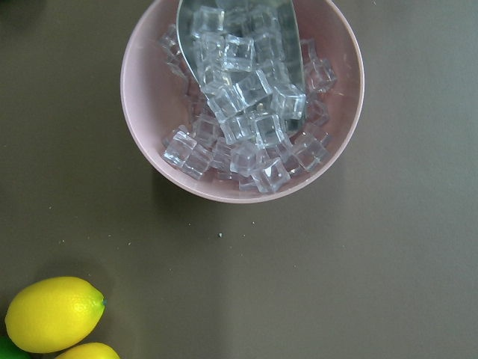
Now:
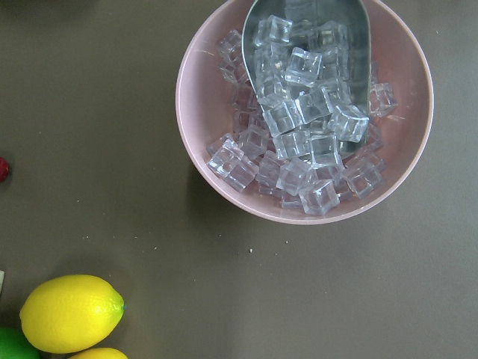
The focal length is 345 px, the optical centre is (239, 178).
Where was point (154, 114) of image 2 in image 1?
[113, 115]
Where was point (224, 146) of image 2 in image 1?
[175, 138]
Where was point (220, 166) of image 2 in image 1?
[176, 157]
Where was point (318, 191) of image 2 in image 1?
[267, 170]
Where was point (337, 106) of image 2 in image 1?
[275, 87]
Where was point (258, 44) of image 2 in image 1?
[196, 35]
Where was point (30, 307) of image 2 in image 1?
[13, 313]
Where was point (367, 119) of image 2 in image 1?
[304, 95]
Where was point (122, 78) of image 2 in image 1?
[77, 84]
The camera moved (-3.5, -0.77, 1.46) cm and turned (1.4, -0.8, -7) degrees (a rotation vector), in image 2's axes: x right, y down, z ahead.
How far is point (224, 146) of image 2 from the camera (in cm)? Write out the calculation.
Match in image 1: (175, 138)
Lens distortion: small
Without the rotation = (175, 138) rotated by (-1.4, 0.8, 7) degrees = (185, 139)
Parallax in x = 185 − 224 = -39 px
Pixels from centre = 185 − 239 = -54 px
Depth = (focal length × move right − pixels from centre × move ahead) / parallax = (345 × (-3.5) − (-54) × 1.46) / (-39) = (-1207.5 − (-78.84)) / (-39) = -1128.66 / (-39) = 28.9 cm
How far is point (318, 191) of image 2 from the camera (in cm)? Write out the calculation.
Match in image 1: (267, 170)
Lens distortion: small
Without the rotation = (267, 170) rotated by (-1.4, 0.8, 7) degrees = (272, 182)
Parallax in x = 272 − 318 = -46 px
Pixels from centre = 272 − 239 = 33 px
Depth = (focal length × move right − pixels from centre × move ahead) / parallax = (345 × (-3.5) − 33 × 1.46) / (-46) = (-1207.5 − 48.18) / (-46) = -1255.68 / (-46) = 27.3 cm
